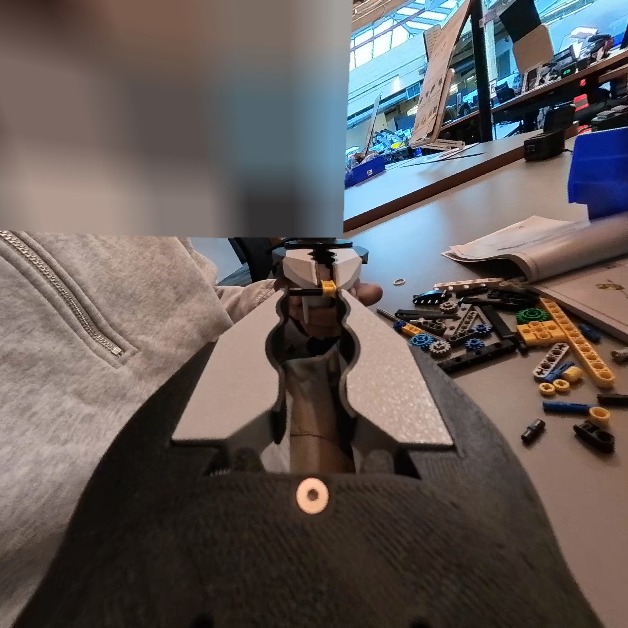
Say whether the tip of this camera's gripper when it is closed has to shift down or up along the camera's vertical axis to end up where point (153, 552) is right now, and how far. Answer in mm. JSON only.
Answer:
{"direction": "down", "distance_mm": 53}

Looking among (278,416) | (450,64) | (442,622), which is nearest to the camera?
(442,622)

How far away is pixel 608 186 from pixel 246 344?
39.9 centimetres

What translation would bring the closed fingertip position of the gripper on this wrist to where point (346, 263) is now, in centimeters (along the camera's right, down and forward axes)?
(2.4, -2.2, 3.8)

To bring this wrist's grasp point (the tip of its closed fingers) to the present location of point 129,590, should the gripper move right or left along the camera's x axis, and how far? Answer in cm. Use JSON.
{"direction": "left", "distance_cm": 2.8}

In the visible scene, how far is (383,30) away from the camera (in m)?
4.825

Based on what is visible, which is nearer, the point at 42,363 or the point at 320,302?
the point at 42,363

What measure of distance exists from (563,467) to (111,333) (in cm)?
28.6

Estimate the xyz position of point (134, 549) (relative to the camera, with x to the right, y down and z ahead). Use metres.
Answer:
(-0.029, 0.039, 0.043)

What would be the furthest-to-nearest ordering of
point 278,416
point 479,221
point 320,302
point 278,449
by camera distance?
1. point 479,221
2. point 320,302
3. point 278,449
4. point 278,416

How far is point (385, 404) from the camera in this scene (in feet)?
0.237

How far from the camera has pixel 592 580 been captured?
10.3cm

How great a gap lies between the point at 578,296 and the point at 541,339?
5.9 cm

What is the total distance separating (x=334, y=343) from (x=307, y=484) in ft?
0.788

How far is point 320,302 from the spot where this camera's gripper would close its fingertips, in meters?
0.111

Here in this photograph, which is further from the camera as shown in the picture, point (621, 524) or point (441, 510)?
point (621, 524)

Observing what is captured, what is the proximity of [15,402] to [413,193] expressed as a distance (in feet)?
2.878

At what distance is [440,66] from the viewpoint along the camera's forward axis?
107.8cm

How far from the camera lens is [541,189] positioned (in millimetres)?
474

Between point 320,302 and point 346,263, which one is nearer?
point 346,263

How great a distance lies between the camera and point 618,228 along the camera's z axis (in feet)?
0.775

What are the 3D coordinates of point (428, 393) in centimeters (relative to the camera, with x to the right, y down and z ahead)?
(3.3, 2.3, 7.5)

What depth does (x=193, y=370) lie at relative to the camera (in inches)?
3.24

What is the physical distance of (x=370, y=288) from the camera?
249mm

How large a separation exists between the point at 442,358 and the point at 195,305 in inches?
9.42

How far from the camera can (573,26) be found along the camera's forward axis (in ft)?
13.298

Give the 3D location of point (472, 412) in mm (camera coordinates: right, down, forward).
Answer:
(42, 26, 70)
